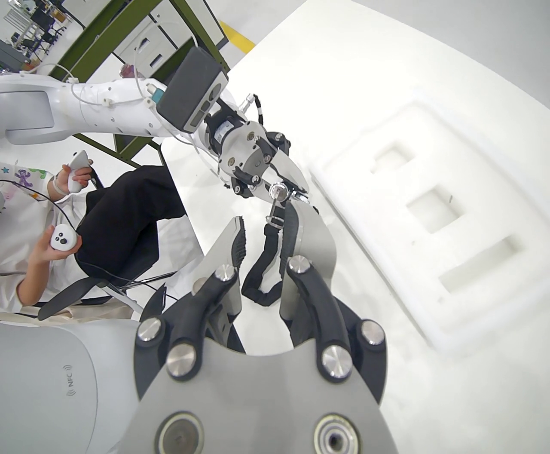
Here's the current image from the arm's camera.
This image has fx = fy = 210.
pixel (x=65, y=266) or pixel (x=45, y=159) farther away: pixel (x=45, y=159)
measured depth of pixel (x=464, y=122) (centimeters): 25.9
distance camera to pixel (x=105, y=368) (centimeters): 29.0
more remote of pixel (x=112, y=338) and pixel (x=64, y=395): pixel (x=112, y=338)
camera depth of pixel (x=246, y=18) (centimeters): 169.7
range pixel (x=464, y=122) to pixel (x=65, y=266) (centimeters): 101.2
